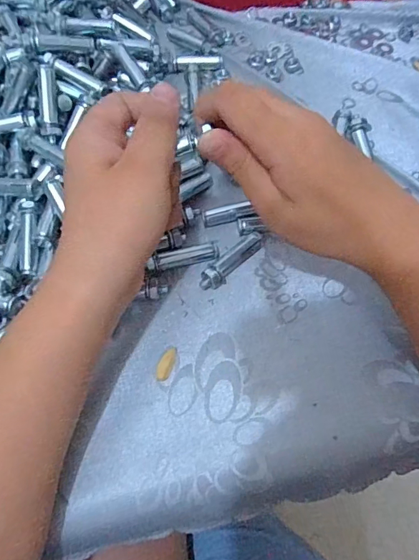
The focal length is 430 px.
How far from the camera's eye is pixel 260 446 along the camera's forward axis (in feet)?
0.832

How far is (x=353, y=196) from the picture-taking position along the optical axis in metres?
0.209

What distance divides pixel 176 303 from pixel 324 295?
10.0 cm

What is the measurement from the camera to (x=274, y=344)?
0.277 m

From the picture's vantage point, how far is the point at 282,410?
0.261 metres

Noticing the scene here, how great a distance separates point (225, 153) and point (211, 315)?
11.2 centimetres

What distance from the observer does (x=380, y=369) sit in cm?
27.1

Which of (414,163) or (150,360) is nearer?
(150,360)

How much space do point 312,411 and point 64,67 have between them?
0.296 meters

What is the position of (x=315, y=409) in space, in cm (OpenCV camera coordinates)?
(6.5, 7.8, 26.1)

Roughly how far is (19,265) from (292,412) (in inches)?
7.69

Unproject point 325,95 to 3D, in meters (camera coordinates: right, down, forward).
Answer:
(0.103, -0.165, 0.374)

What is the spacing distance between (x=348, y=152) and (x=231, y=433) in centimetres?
17.1

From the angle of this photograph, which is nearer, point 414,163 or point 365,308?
point 365,308

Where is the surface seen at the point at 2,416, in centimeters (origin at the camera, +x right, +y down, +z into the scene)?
(-9.0, 6.0, 19.6)

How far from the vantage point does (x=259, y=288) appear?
294mm

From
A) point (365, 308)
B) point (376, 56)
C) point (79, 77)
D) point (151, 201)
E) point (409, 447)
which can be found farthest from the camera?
point (376, 56)

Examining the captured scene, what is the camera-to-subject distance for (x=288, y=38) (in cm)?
40.0

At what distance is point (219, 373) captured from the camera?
269mm

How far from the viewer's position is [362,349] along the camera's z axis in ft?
0.907

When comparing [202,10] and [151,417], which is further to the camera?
[202,10]

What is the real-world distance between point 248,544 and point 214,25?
19.48 inches

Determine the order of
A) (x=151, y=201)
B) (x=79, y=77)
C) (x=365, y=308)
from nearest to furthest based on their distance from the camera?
1. (x=151, y=201)
2. (x=365, y=308)
3. (x=79, y=77)
